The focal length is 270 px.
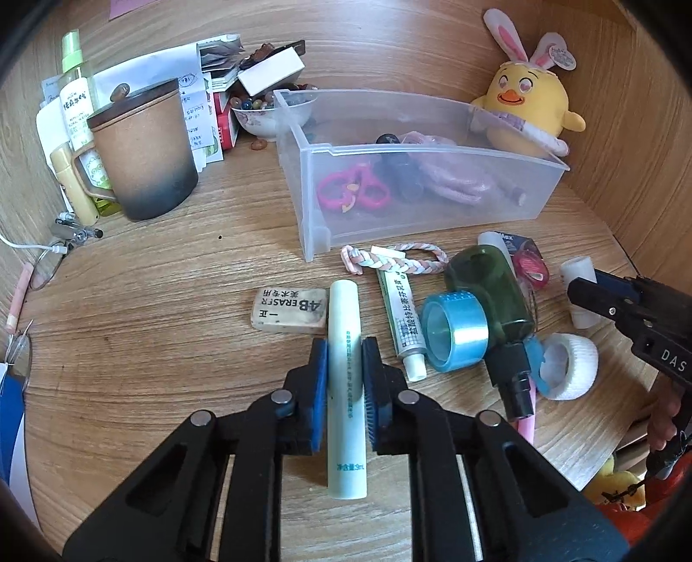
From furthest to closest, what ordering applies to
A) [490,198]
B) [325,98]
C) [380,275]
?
[325,98], [490,198], [380,275]

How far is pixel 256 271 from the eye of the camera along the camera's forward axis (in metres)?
0.164

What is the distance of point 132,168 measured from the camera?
0.147 meters

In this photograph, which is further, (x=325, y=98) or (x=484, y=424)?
(x=325, y=98)

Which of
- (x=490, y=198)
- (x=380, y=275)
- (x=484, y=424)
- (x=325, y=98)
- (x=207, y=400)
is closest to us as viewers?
(x=484, y=424)

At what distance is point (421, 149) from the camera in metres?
0.129

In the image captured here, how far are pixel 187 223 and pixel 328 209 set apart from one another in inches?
5.15

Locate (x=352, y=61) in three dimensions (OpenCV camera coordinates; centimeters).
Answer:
(0.9, -31.5, 28.8)

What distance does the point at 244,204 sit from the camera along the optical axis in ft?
0.684

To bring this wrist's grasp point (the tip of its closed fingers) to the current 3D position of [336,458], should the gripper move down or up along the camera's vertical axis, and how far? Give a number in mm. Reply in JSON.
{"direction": "down", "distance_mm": 35}

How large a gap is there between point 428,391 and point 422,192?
11.9cm

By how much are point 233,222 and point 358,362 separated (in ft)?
0.485

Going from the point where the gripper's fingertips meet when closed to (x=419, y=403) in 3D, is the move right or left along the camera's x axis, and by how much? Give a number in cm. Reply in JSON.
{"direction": "right", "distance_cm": 2.3}

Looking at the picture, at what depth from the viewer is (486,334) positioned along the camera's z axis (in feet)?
0.351

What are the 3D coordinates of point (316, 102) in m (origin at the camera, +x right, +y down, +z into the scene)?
(-0.030, -0.178, 0.222)

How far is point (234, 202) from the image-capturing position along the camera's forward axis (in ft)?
0.689

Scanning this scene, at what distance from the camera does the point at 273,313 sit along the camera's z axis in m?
0.134

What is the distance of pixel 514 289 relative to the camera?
0.388 ft

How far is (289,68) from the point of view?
0.227 metres

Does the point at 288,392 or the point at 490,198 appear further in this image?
the point at 490,198

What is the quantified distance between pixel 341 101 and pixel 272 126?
85mm

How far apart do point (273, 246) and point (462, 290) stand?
12.5 centimetres

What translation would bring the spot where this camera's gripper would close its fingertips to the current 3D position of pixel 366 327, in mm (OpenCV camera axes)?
(12, -9, 15)

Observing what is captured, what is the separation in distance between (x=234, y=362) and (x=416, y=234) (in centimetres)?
15.4

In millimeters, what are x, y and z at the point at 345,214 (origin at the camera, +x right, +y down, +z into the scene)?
(-1, -39, 155)

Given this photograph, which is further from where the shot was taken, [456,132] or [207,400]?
[456,132]

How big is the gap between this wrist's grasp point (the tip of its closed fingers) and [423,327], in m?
0.042
